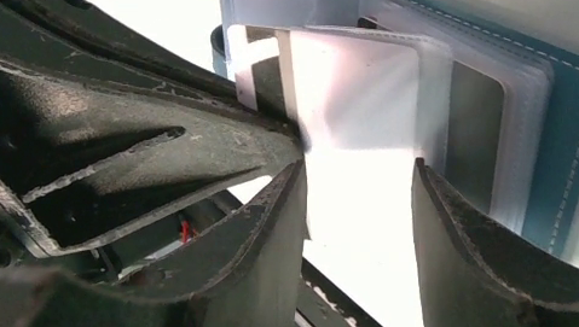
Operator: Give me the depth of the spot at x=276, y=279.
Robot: roughly 9.9 cm
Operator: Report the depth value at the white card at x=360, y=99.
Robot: roughly 14.4 cm
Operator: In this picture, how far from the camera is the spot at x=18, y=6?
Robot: roughly 15.1 cm
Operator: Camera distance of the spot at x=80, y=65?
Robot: roughly 14.6 cm
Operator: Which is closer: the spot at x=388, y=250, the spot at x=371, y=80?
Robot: the spot at x=371, y=80
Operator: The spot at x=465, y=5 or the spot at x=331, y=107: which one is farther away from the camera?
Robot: the spot at x=331, y=107
